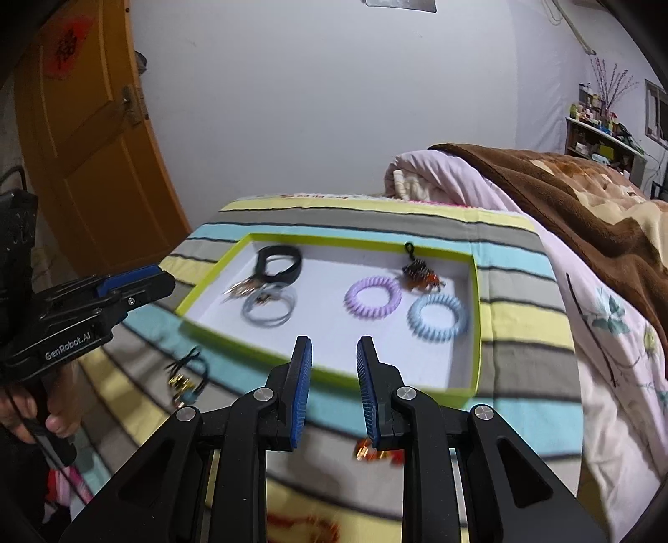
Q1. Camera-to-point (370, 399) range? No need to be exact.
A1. roughly 8 centimeters

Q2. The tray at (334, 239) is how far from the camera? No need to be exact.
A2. roughly 29 centimeters

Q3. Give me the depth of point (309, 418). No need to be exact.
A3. roughly 17 centimeters

